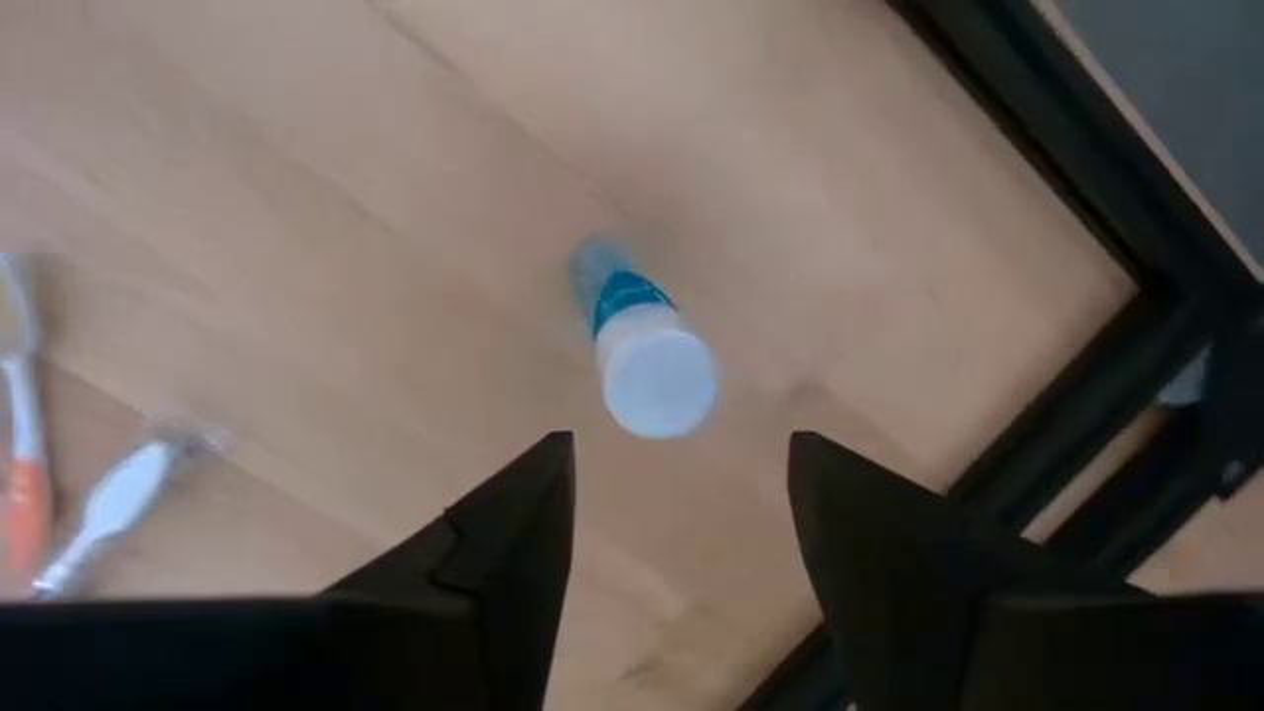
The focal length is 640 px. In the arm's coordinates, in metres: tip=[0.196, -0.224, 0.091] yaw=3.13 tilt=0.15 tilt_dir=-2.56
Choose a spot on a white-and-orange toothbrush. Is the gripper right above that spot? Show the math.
White-and-orange toothbrush: at (32, 526)
Going straight down, the gripper lands at: (673, 424)
Gap right in the image ~ -0.186 m
Gap up in the image ~ -0.060 m
Image right, in the arm's axes = (cos(yaw), sin(yaw)) = (cos(3.13), sin(3.13)) = (-1.000, 0.012)
Image up, in the arm's axes = (-sin(yaw), cos(yaw)) = (-0.012, -1.000)
Move = gap right * image right + gap up * image up = -0.186 * (-1.000, 0.012) + (-0.060) * (-0.012, -1.000) = (0.187, 0.058) m
New position = tip + move = (0.196, -0.224) + (0.187, 0.058) = (0.383, -0.166) m
Distance to move = sqrt(0.187**2 + 0.058**2) = 0.196 m
Lined up (within 0.02 m)? 0.196 >= 0.02, so no
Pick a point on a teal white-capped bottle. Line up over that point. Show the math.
Teal white-capped bottle: at (656, 362)
Going straight down, the gripper lands at: (673, 424)
Gap right in the image ~ -0.003 m
Gap up in the image ~ 0.012 m
Image right, in the arm's axes = (cos(yaw), sin(yaw)) = (cos(3.13), sin(3.13)) = (-1.000, 0.012)
Image up, in the arm's axes = (-sin(yaw), cos(yaw)) = (-0.012, -1.000)
Move = gap right * image right + gap up * image up = -0.003 * (-1.000, 0.012) + 0.012 * (-0.012, -1.000) = (0.003, -0.012) m
New position = tip + move = (0.196, -0.224) + (0.003, -0.012) = (0.199, -0.236) m
Distance to move = sqrt(0.003**2 + (-0.012)**2) = 0.012 m
Lined up before the move (within 0.02 m)? 0.012 < 0.02, so yes
